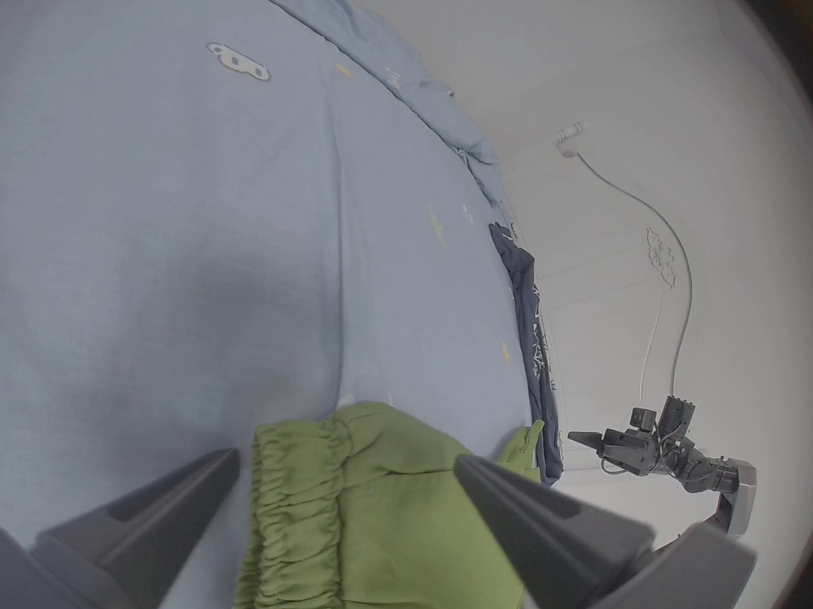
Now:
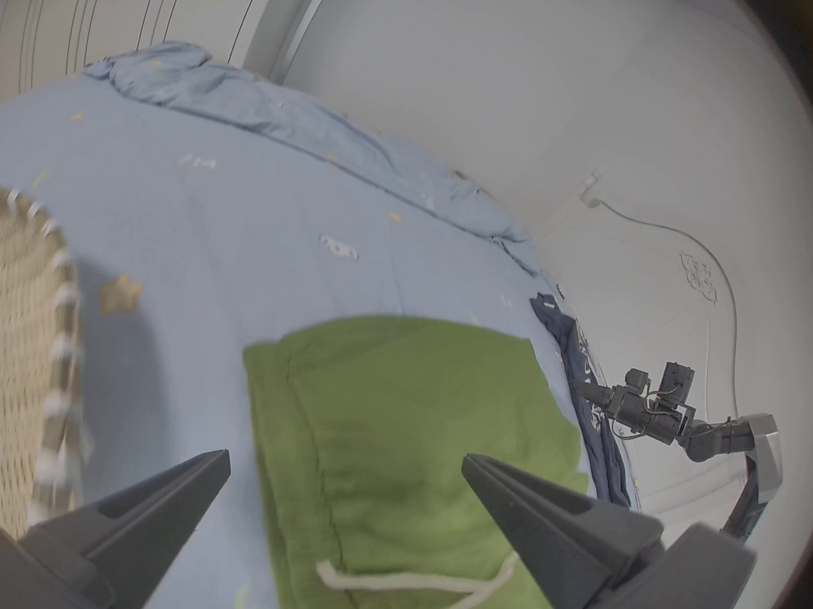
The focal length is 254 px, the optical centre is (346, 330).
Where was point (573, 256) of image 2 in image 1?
[534, 199]
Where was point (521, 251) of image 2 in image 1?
[485, 174]
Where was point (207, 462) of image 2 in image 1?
on the gripper
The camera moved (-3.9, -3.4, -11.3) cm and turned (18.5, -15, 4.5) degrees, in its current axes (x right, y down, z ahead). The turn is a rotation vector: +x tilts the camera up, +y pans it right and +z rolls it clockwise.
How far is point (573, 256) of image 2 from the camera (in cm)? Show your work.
Match in image 1: (534, 199)
Lens distortion: too large to triangulate
Estimated depth ≈ 89.4 cm
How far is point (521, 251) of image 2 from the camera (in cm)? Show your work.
Match in image 1: (485, 174)
Lens distortion: too large to triangulate
Estimated depth ≈ 75.2 cm
